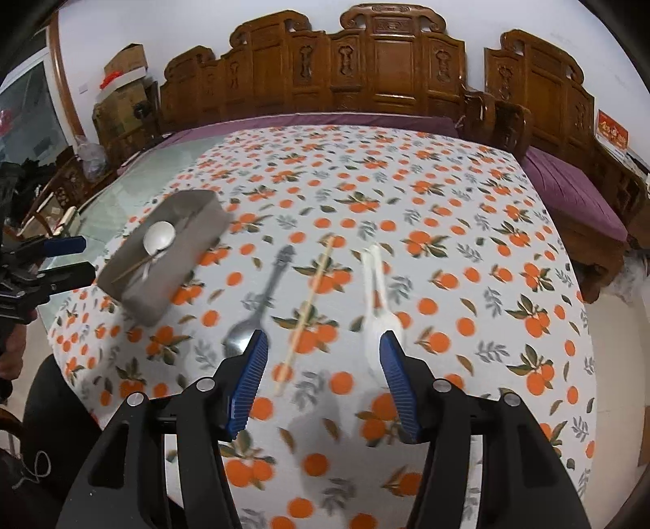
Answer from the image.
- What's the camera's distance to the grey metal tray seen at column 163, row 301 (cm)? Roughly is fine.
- Somewhere near 26 centimetres.
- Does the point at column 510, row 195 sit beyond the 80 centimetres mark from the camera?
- no
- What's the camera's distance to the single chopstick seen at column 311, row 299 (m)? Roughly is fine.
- It's 0.26 metres away.
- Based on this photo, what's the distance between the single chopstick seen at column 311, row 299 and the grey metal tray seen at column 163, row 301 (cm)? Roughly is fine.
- Somewhere around 18 centimetres.
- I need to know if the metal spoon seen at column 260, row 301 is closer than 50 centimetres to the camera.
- yes
